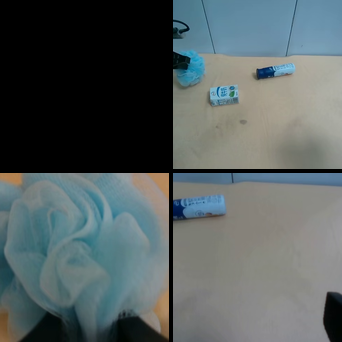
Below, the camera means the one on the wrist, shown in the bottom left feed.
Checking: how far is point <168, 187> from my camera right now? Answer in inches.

10.5in

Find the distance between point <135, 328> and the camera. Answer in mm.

93mm

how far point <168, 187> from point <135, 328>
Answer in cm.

22.5cm

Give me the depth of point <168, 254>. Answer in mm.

245mm

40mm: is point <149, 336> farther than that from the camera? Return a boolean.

True

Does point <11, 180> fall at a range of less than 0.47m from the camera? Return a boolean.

True

